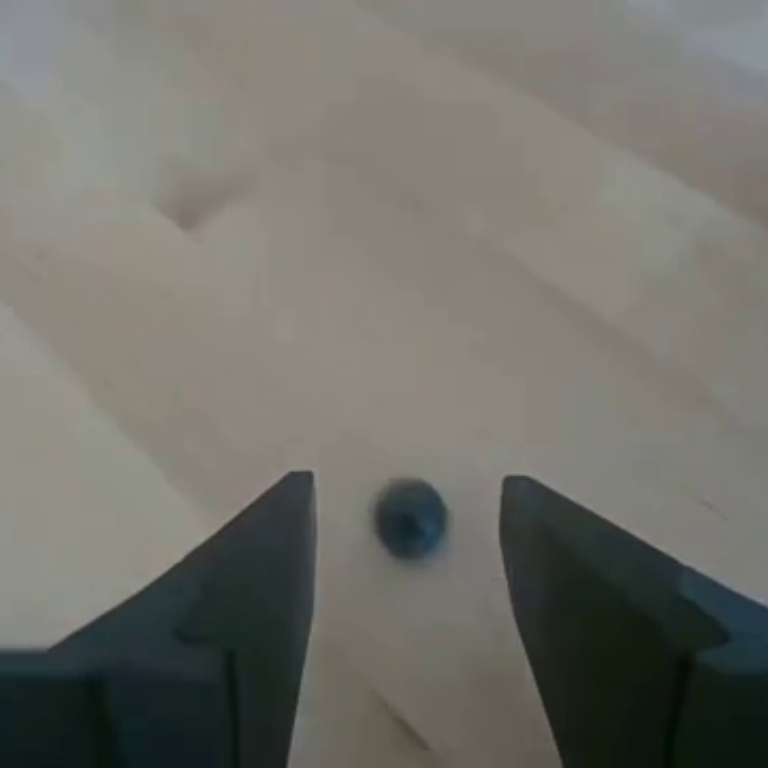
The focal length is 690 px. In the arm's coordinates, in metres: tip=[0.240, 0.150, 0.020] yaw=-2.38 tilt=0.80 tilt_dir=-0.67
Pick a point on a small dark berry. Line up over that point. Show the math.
Small dark berry: pixel (412, 519)
Spot straight below the gripper: (434, 556)
Gap right in the picture ≈ -0.004 m
Gap up in the picture ≈ 0.008 m
Picture right, in the arm's axes = (cos(yaw), sin(yaw)) = (cos(-2.38), sin(-2.38)) = (-0.724, -0.690)
Picture up, in the arm's axes = (-sin(yaw), cos(yaw)) = (0.690, -0.724)
Move = gap right × picture right + gap up × picture up = -0.004 × (-0.724, -0.690) + 0.008 × (0.690, -0.724) = (0.008, -0.003) m
Target = tip + move = (0.240, 0.150) + (0.008, -0.003) = (0.248, 0.147) m
Distance to move = √(0.008² + (-0.003)²) = 0.009 m
Lined up already (within 0.02 m)? 0.009 < 0.02, so yes
